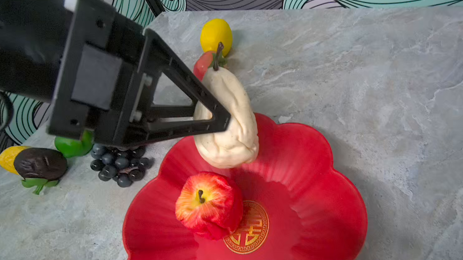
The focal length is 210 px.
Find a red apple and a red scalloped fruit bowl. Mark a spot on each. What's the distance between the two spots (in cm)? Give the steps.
Red apple: at (208, 204), depth ≈ 21.0 cm
Red scalloped fruit bowl: at (310, 196), depth ≈ 24.2 cm
Difference in the image plane ≈ 11.0 cm
Depth difference = 24.2 − 21.0 = 3.2 cm
Distance = √(difference in the image plane² + depth difference²) = √(11.0² + 3.2²) = 11.5 cm
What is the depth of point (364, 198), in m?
0.245
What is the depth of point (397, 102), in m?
0.314
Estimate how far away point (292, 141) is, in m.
0.266
